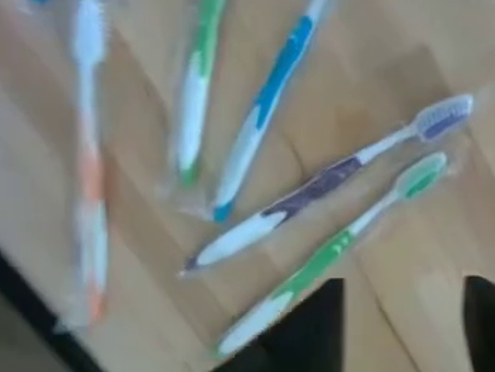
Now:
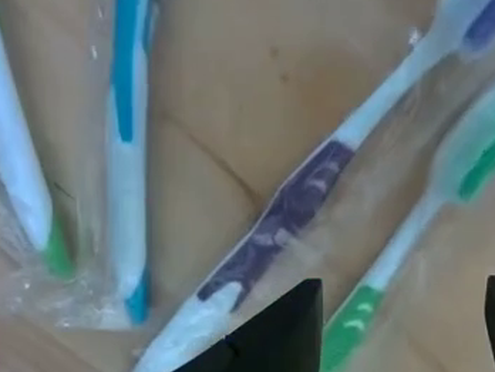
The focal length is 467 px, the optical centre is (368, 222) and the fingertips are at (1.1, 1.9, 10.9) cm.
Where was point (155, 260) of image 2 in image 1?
[239, 193]
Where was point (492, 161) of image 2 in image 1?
[423, 186]
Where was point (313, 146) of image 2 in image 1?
[343, 155]
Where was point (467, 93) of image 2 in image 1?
[419, 154]
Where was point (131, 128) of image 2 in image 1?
[262, 124]
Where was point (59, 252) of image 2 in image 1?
[191, 176]
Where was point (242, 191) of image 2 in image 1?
[298, 165]
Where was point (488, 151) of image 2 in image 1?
[421, 181]
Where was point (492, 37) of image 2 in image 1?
[435, 136]
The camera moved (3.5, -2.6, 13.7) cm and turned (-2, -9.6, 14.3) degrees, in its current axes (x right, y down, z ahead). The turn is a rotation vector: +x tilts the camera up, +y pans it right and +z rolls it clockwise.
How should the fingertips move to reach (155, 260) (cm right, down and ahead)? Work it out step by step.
Match in image 1: (239, 193)
Lens distortion: small
Corrected for the turn = (239, 193) rotated by (2, 9.6, -14.3) degrees = (314, 200)
Parallax in x = 314 − 155 = 159 px
Pixels from centre = 314 − 368 = -54 px
Depth = (focal length × move right − pixels from centre × move ahead) / parallax = (467 × 3.5 − (-54) × 13.7) / 159 = (1634.5 − (-739.8)) / 159 = 2374.3 / 159 = 14.9 cm
Right of the camera = (x − centre x) × depth / focal length = (155 − 368) × 14.9 / 467 = -6.8 cm
Down from the camera = (y − centre y) × depth / focal length = (260 − 222) × 14.9 / 467 = 1.2 cm
From the fingertips = (right, down, depth) − fingertips = (-6.8, 1.2, 14.9) − (1.1, 1.9, 10.9) = (-7.9, -0.7, 4.0) cm
Would closing now pinch that exact spot? no
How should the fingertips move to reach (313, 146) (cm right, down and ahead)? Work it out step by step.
Match in image 1: (343, 155)
Lens distortion: small
Corrected for the turn = (343, 155) rotated by (2, 9.6, -14.3) degrees = (403, 137)
Parallax in x = 403 − 313 = 90 px
Pixels from centre = 403 − 368 = 35 px
Depth = (focal length × move right − pixels from centre × move ahead) / parallax = (467 × 3.5 − 35 × 13.7) / 90 = (1634.5 − 479.5) / 90 = 1155 / 90 = 12.8 cm
Right of the camera = (x − centre x) × depth / focal length = (313 − 368) × 12.8 / 467 = -1.5 cm
Down from the camera = (y − centre y) × depth / focal length = (146 − 222) × 12.8 / 467 = -2.1 cm
From the fingertips = (right, down, depth) − fingertips = (-1.5, -2.1, 12.8) − (1.1, 1.9, 10.9) = (-2.6, -4.0, 1.9) cm
Would closing now pinch that exact spot? no
